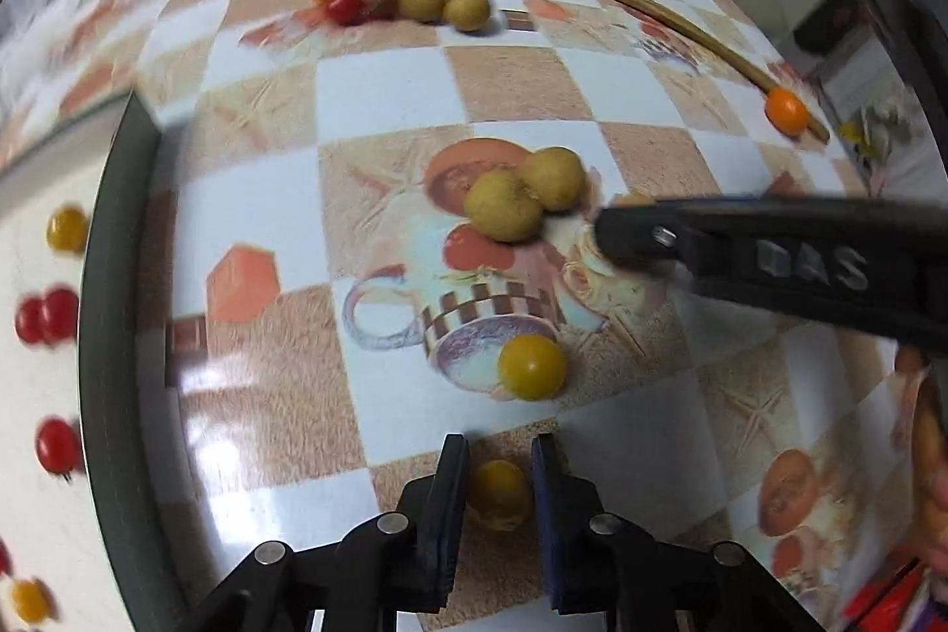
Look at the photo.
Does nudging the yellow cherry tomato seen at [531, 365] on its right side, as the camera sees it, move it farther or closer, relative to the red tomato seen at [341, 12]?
closer
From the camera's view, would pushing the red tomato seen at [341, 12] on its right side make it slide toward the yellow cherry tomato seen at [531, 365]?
no
